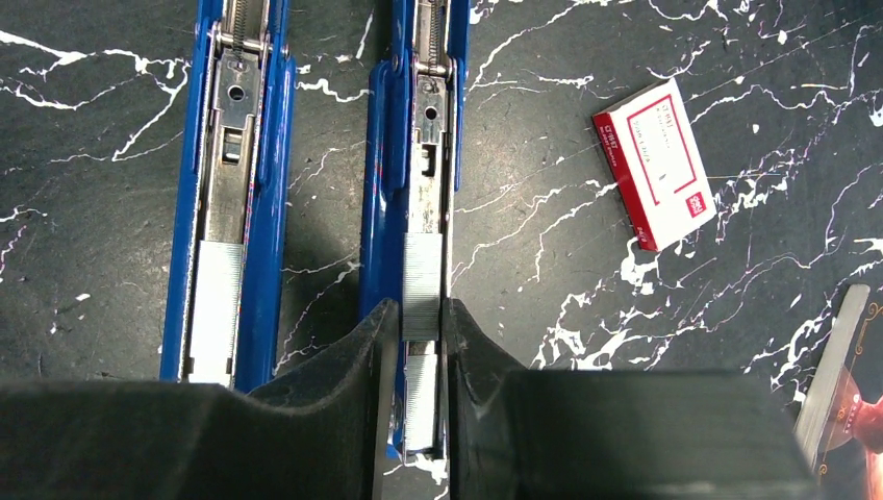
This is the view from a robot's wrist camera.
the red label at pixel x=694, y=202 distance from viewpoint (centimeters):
21
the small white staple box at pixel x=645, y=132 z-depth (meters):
0.20
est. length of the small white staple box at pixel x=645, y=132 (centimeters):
7
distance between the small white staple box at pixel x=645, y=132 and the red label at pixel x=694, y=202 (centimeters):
4
